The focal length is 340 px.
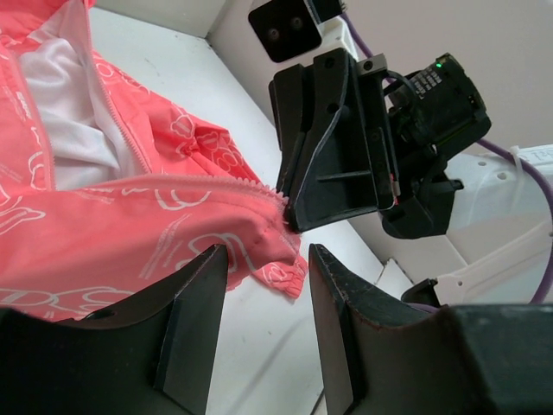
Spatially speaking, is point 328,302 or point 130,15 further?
point 130,15

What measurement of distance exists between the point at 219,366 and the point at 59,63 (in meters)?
0.368

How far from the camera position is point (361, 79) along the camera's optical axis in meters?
0.219

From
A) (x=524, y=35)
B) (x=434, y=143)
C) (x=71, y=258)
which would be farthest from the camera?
(x=524, y=35)

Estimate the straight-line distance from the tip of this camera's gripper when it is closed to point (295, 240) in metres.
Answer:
0.017

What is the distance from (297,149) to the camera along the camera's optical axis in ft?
0.616

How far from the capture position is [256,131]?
727 millimetres

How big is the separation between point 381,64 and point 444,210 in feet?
0.517

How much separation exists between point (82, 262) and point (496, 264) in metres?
0.462

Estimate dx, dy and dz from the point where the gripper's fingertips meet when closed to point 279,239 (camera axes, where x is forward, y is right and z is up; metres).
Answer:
(0.003, 0.006, 0.004)

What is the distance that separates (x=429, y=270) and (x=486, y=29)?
0.498 metres

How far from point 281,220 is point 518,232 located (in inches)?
28.17

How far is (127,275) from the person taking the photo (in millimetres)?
154

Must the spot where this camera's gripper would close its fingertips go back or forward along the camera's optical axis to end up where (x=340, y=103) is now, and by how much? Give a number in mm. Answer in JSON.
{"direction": "forward", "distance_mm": 47}

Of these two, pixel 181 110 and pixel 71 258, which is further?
pixel 181 110

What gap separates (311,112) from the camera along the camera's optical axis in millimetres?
210

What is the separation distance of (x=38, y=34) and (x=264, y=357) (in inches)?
18.43

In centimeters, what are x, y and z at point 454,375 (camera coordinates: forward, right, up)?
(3.3, 1.7, -1.6)

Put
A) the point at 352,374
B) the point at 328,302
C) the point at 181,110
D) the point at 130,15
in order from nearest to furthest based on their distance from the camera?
the point at 352,374 → the point at 328,302 → the point at 181,110 → the point at 130,15

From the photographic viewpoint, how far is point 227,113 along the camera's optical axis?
687 millimetres

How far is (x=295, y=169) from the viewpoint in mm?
178

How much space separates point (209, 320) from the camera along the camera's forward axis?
11.2 centimetres

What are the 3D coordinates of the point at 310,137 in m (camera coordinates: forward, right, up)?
(0.188, 0.018, 0.042)

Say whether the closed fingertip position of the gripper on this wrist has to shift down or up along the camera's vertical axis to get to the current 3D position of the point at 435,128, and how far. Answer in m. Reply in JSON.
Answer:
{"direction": "up", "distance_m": 0.082}

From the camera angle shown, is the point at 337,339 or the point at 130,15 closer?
the point at 337,339

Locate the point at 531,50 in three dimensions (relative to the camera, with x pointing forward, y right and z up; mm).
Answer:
(586, 442, 283)

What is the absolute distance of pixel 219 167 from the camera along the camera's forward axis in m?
0.477
